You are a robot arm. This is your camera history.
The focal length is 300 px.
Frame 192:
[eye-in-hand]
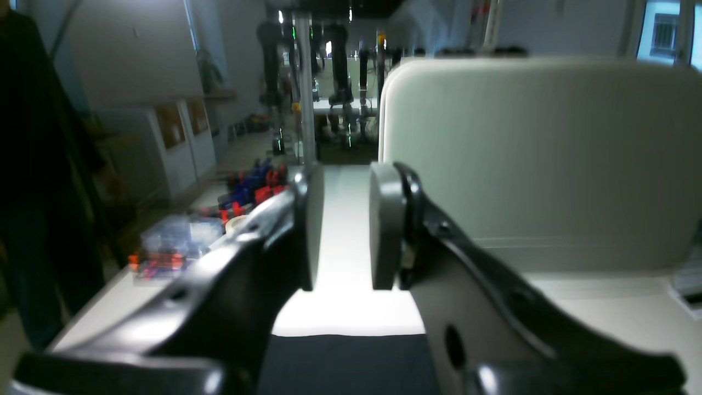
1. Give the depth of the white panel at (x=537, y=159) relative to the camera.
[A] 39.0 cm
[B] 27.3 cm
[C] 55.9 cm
C
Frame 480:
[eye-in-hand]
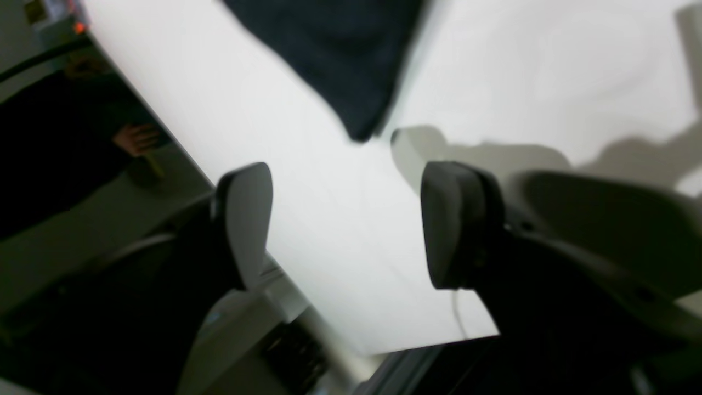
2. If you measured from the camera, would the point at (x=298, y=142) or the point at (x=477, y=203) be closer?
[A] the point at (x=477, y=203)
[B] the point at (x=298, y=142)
A
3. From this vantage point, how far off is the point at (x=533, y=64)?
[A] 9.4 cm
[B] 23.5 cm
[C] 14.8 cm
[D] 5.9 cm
A
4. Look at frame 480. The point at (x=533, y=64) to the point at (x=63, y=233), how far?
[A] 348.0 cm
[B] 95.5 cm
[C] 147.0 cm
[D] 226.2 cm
D
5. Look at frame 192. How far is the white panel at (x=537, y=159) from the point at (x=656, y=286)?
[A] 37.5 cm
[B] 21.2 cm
A
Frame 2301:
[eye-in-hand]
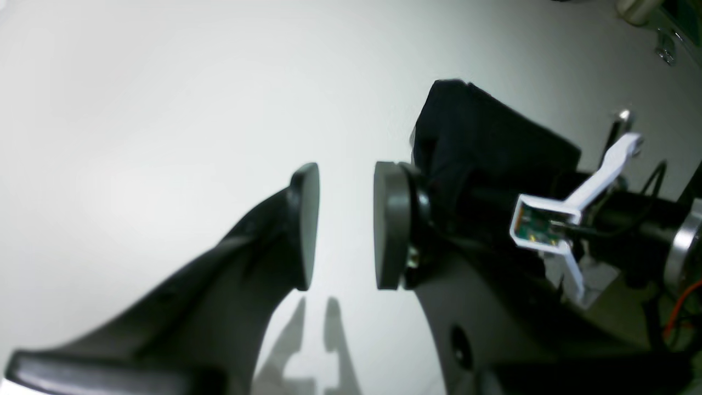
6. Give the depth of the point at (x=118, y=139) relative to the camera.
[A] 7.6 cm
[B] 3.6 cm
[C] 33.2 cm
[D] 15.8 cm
C
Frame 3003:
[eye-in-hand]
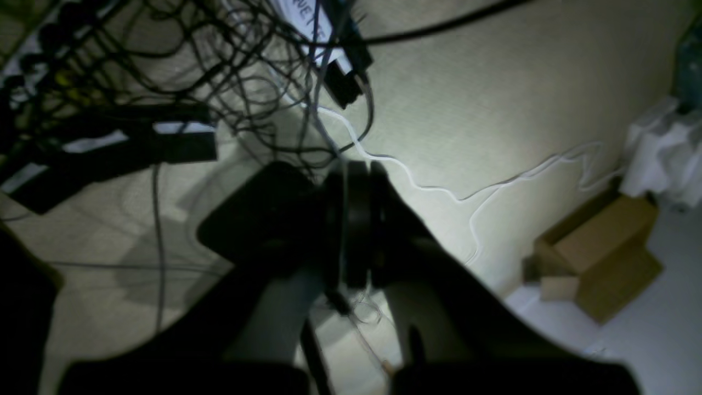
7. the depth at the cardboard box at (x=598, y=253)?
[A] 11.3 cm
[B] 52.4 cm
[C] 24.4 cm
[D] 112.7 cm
D
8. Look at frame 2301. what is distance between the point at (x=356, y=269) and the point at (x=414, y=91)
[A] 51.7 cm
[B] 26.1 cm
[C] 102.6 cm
B
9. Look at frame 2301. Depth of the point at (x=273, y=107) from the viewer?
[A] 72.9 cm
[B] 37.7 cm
B
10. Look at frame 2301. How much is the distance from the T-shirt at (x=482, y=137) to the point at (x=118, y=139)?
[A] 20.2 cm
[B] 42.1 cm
B
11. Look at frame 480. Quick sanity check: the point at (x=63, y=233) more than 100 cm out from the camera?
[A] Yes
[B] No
A
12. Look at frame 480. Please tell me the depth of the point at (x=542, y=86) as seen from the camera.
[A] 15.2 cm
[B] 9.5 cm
B
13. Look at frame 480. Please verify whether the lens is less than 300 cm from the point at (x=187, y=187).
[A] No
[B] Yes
B
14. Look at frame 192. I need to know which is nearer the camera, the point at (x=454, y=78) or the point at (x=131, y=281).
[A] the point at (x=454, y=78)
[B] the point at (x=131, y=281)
A
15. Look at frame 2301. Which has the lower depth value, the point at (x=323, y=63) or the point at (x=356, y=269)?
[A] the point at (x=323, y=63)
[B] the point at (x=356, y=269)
B
